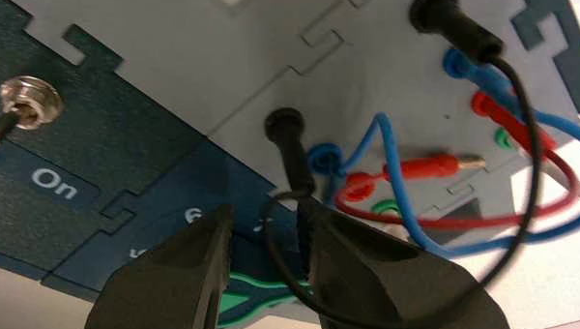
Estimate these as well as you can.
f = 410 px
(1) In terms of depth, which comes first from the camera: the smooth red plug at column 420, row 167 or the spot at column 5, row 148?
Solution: Depth-wise, of the smooth red plug at column 420, row 167 and the spot at column 5, row 148, the nearer is the spot at column 5, row 148.
